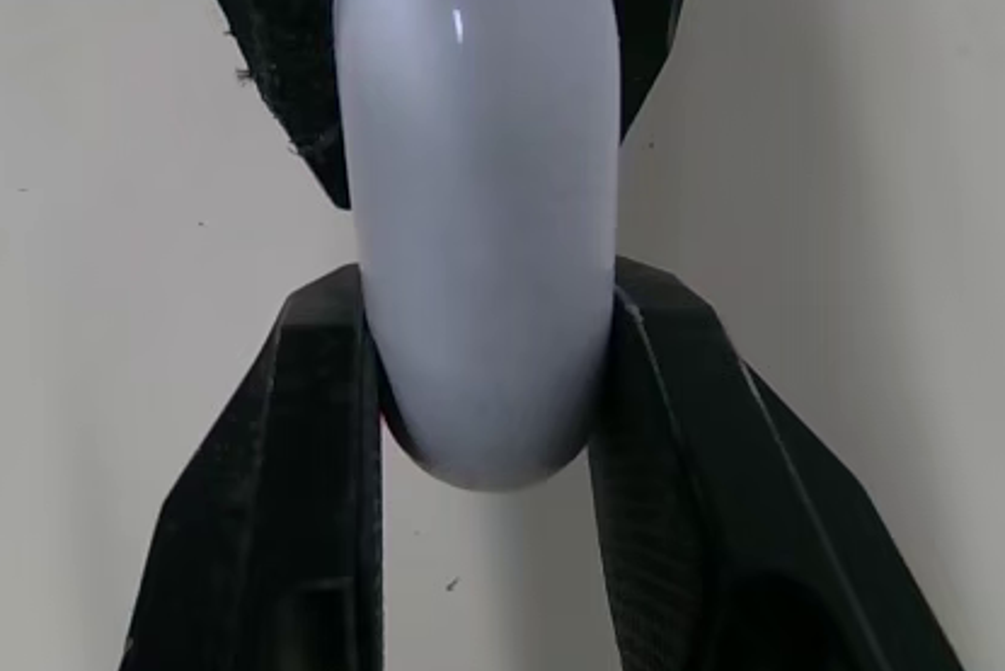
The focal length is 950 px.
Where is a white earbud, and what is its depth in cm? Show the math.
Location: (475, 32)
Edges: (349, 175), (615, 162)
Apparent size = √((615 - 349)² + (175 - 162)²) = 266 px
True size ≈ 2.0 cm
Depth = focal length × true size / apparent size = 950 × 2.0 / 266 = 7.1 cm
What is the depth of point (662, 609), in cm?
6.6
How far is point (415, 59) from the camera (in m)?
0.067
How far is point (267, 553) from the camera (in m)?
0.061
